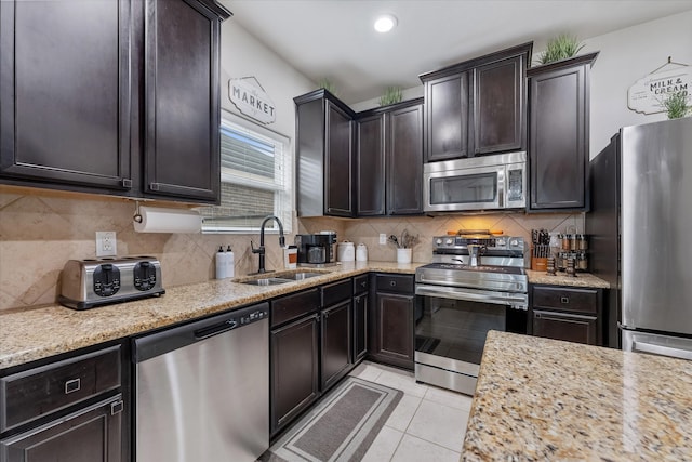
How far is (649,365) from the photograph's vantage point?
0.75 metres

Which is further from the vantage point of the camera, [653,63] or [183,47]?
[653,63]

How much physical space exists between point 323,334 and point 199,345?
102 cm

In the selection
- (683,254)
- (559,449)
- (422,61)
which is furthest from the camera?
(422,61)

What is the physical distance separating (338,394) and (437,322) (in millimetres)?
966

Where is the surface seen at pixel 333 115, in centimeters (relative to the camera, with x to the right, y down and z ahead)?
(-12, -116, 291)

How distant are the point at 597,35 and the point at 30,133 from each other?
379cm

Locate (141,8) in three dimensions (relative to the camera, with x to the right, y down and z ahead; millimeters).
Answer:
(-979, -1064, 1389)

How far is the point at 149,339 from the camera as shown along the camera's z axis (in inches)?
43.9

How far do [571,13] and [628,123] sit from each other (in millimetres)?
992

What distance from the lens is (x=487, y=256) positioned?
9.08 feet

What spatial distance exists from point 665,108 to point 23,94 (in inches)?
150

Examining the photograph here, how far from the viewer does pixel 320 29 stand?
236 centimetres

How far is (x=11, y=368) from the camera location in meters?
0.83

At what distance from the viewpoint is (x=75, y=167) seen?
117 centimetres

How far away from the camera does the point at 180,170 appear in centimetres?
156

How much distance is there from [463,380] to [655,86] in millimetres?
2751

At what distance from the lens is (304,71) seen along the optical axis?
3.00 meters

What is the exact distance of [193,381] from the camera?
1.26 metres

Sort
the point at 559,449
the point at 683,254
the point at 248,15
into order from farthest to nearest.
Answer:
1. the point at 248,15
2. the point at 683,254
3. the point at 559,449

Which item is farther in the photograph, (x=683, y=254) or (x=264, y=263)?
(x=264, y=263)

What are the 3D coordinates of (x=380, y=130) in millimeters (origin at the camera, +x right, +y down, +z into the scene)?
(366, -1080, 3121)

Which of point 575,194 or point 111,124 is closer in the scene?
point 111,124
